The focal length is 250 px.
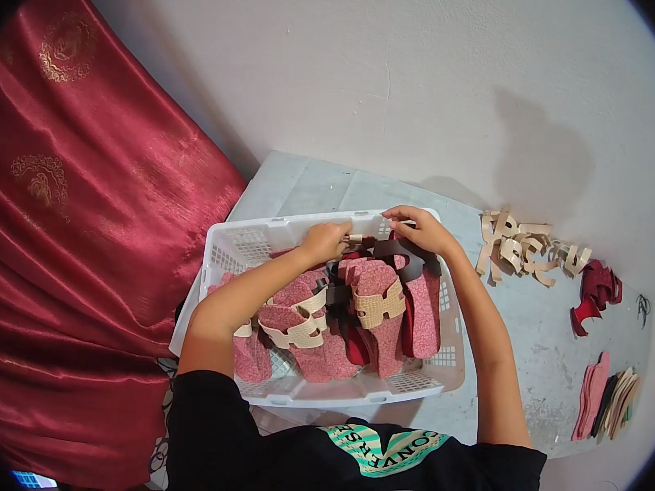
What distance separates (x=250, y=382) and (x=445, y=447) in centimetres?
40.3

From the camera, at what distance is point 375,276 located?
37.5cm

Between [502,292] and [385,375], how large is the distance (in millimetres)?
379

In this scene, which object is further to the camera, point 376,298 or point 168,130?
point 168,130

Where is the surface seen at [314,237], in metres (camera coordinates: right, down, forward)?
(-0.023, -0.014, 0.447)

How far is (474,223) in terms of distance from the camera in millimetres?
608

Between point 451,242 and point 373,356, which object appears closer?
point 451,242

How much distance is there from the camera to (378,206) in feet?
2.19

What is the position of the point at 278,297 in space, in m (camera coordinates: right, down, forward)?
(-0.086, 0.093, 0.435)

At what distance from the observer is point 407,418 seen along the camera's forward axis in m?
0.45

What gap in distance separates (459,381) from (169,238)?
763 mm

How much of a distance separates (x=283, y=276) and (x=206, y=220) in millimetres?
467

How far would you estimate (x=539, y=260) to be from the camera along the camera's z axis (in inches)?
21.61

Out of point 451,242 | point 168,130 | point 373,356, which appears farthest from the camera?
point 168,130

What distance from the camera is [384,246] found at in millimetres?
432

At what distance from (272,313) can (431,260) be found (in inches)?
11.06

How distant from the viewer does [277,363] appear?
0.52 m

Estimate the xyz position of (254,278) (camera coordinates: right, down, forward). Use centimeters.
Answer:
(-10.5, 4.8, 34.7)

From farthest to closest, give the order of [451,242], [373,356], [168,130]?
1. [168,130]
2. [373,356]
3. [451,242]

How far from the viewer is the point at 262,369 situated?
478 mm

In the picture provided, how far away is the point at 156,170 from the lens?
21.42 inches

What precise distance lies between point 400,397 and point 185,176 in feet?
2.44

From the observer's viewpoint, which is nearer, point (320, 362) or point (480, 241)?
point (320, 362)
